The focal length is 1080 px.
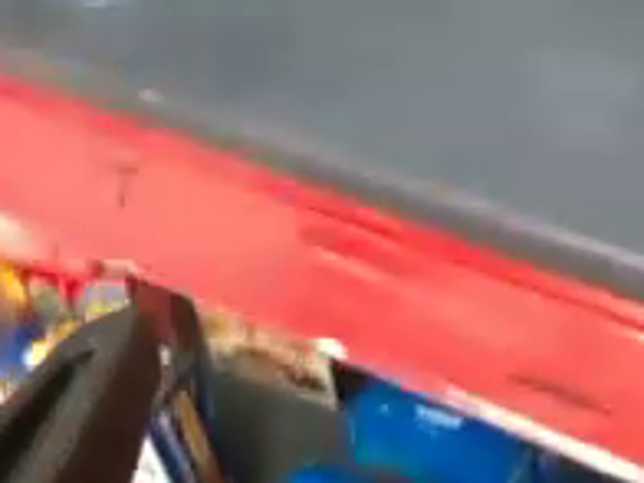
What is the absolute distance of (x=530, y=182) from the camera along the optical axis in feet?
0.854

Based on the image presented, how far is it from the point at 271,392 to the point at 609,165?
0.527m

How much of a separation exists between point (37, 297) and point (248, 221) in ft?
1.666

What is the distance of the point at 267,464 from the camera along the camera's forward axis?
718mm

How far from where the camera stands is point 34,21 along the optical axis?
35.0cm

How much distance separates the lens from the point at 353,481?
56.5 cm

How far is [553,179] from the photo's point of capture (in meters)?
0.260

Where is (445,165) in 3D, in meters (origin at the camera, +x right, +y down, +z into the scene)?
(0.031, -0.018, 0.271)

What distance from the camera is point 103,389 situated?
111 mm

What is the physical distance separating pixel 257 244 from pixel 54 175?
7.5 cm

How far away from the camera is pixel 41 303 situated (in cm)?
77.0

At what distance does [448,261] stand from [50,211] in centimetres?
13.7

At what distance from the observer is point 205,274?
306 mm

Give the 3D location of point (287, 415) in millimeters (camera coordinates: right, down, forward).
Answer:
(-22, 120, 743)

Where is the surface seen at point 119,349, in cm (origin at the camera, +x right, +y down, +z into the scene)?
(-2.1, 1.2, 11.7)

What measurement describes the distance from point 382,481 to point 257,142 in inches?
12.40

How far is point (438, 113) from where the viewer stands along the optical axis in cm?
28.6
